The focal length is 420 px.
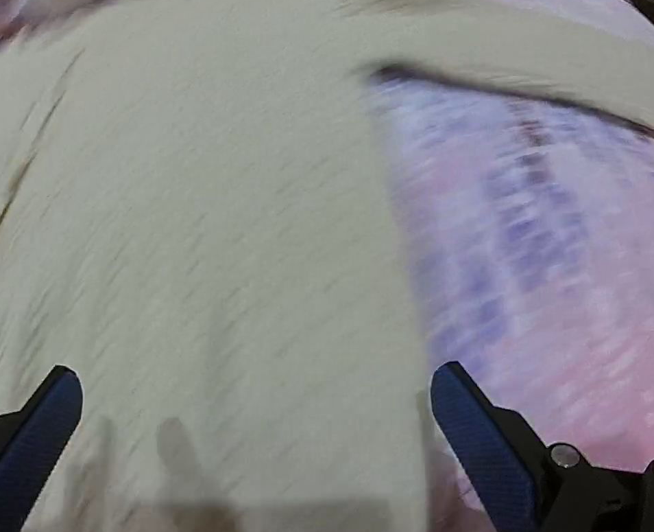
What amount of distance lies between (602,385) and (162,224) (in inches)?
8.44

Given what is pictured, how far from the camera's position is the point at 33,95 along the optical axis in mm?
258

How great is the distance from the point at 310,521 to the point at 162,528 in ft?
0.177

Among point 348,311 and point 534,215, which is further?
point 534,215

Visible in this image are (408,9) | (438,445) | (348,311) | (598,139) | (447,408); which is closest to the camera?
(447,408)

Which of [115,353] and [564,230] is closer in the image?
[115,353]

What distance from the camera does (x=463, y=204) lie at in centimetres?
19.7

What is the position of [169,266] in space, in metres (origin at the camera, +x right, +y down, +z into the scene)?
(-0.068, 0.001, 0.175)

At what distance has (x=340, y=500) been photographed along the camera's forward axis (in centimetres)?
13.1

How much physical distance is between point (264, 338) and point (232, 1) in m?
0.295

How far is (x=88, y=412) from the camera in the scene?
14.3 centimetres

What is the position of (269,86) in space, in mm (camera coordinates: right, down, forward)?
(-32, -107, 234)

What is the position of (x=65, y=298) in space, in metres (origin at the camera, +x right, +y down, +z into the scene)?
(-0.118, 0.016, 0.165)

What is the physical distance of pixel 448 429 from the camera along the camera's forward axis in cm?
11.0

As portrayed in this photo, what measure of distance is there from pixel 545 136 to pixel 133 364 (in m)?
0.247

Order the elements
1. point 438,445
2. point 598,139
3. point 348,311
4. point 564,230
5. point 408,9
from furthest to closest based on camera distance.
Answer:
point 408,9, point 598,139, point 564,230, point 348,311, point 438,445

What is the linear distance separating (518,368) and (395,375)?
0.053 m

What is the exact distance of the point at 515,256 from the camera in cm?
18.2

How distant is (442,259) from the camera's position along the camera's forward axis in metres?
0.174

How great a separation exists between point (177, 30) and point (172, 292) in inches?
9.16

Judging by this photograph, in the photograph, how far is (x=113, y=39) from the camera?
0.288 meters

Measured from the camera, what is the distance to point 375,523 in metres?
0.126

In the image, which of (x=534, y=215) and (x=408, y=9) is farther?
(x=408, y=9)
